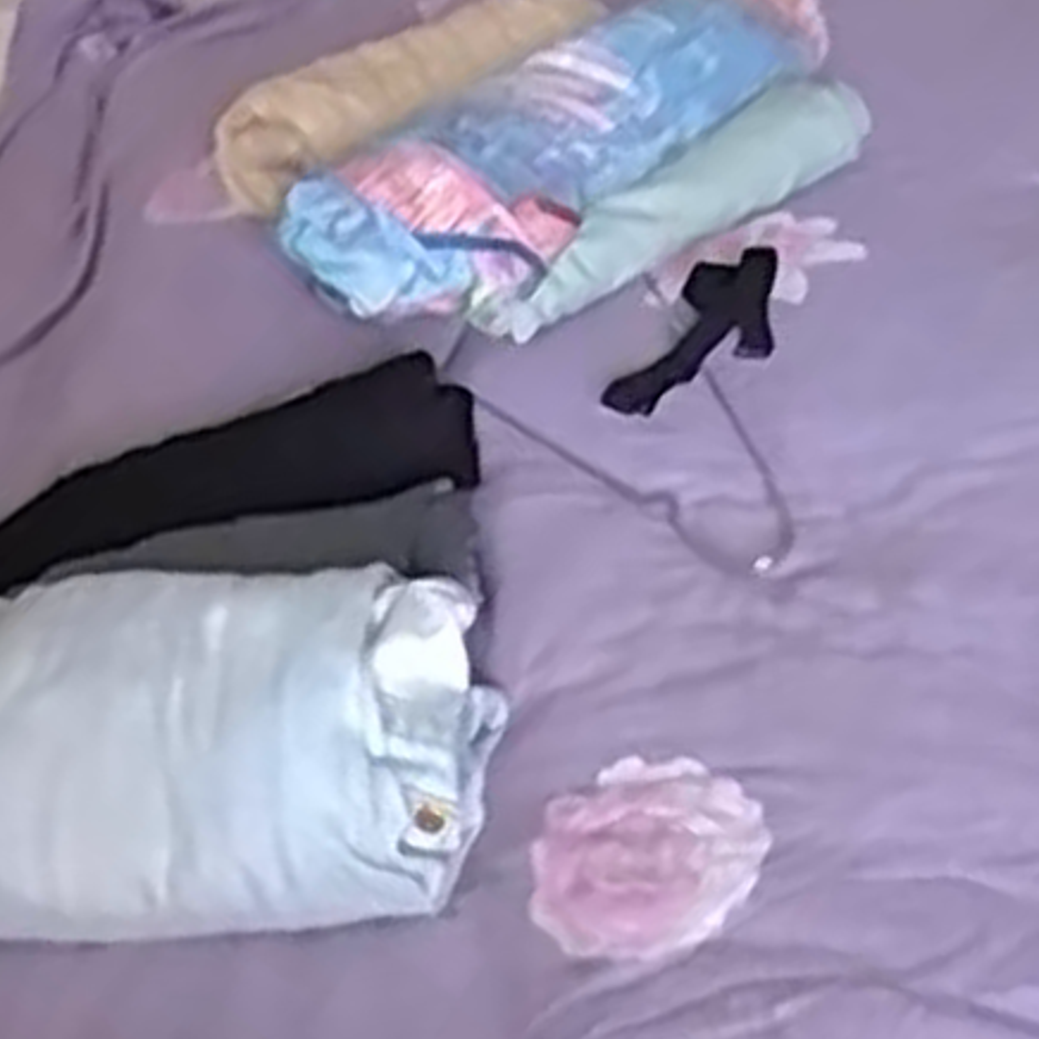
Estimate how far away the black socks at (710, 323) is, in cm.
83.7
